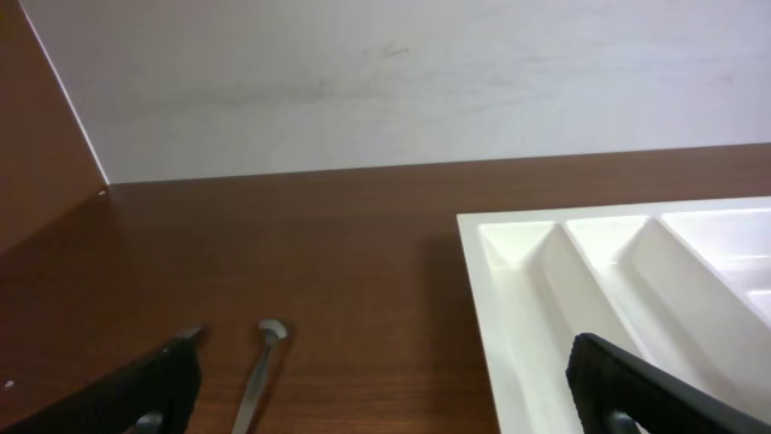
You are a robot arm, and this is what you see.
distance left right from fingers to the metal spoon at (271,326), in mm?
100 left
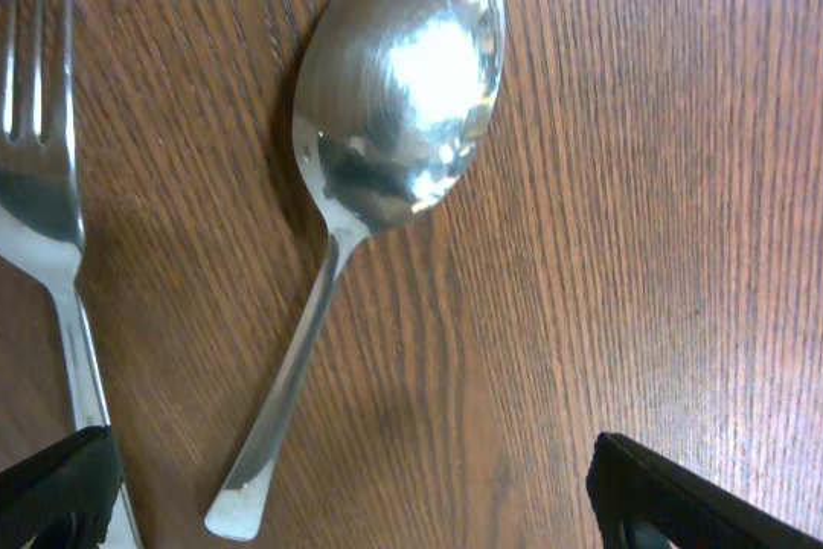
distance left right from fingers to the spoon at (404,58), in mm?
11 right
